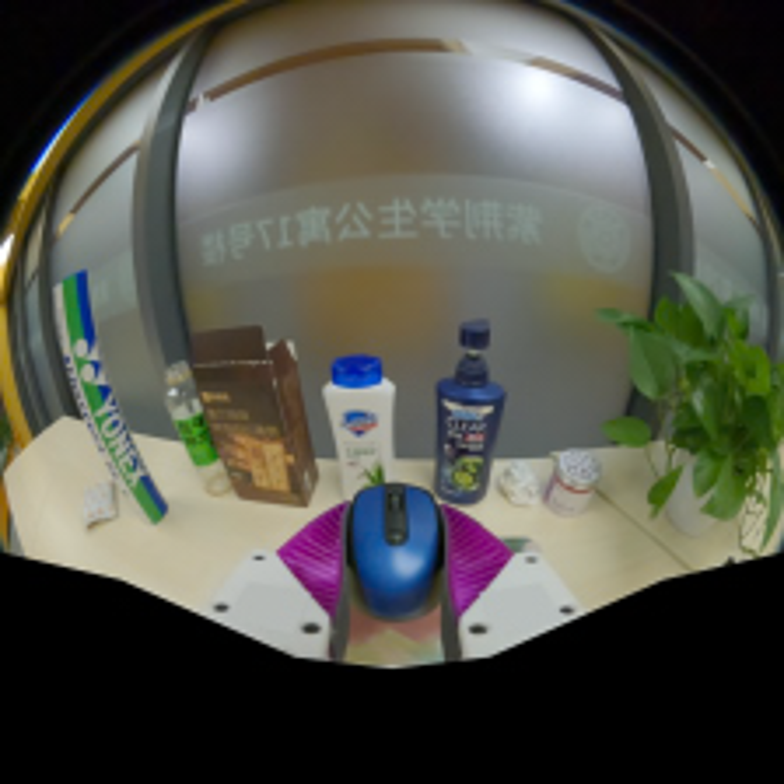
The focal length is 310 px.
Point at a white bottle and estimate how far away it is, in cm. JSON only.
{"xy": [362, 404], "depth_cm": 32.5}
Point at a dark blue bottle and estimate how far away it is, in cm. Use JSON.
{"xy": [470, 404], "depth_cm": 31.9}
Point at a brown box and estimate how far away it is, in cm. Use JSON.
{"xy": [250, 386], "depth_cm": 31.0}
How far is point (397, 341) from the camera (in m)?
0.501
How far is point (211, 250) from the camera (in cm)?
44.4
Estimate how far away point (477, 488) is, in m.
0.373
